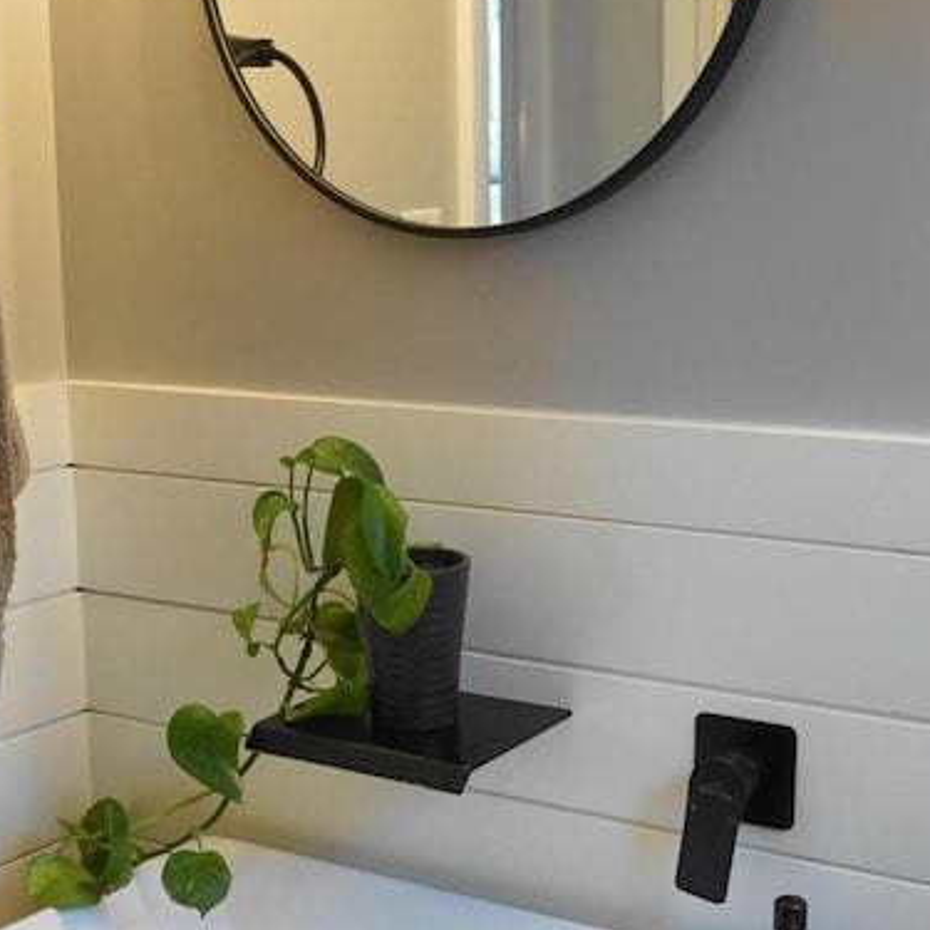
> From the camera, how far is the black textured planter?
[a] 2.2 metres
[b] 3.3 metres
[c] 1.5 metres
c
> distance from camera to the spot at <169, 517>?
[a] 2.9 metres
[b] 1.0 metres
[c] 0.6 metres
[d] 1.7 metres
d
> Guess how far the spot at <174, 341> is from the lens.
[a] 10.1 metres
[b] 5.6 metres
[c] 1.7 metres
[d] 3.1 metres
c
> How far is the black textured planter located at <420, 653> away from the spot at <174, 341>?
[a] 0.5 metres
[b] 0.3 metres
b
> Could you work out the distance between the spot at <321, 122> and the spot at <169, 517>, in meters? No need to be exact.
0.3 metres
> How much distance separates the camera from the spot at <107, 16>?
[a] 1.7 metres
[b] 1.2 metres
a
